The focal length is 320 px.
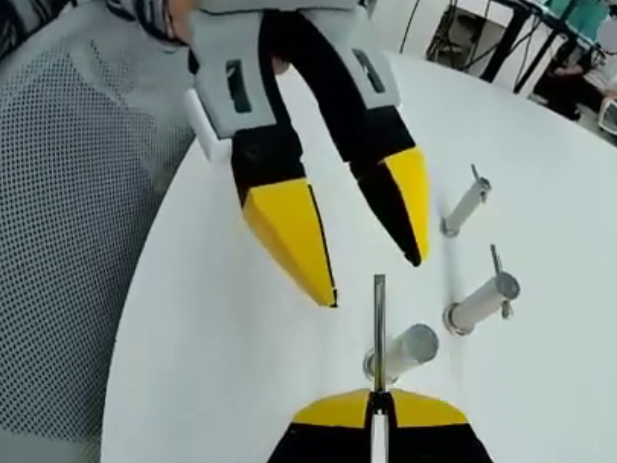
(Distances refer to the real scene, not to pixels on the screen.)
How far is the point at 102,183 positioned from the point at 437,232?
0.278m

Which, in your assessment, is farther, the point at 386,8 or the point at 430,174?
the point at 386,8

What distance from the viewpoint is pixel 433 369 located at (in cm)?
19.0

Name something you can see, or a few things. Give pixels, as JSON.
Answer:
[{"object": "mesh chair", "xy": [9, 259]}, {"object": "cotter pin", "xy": [377, 311]}]

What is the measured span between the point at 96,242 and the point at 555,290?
39.7 cm

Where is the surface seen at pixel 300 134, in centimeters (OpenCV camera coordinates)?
(-0.9, -9.4, 30.4)

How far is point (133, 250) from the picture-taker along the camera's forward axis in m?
0.247

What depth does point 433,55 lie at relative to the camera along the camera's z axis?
198.5 cm

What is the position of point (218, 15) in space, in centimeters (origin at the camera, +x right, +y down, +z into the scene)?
(-4.1, -8.8, 10.7)

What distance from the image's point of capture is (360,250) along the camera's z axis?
238 mm

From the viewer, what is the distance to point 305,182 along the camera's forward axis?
10.9cm

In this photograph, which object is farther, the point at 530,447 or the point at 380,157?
the point at 530,447

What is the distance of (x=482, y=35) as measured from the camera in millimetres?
1608

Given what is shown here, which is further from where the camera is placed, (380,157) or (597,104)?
(597,104)

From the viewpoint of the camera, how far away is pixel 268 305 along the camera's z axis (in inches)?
8.16

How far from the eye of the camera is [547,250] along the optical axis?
0.855 ft

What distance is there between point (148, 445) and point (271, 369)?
97 millimetres

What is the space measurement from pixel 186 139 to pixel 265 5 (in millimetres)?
220
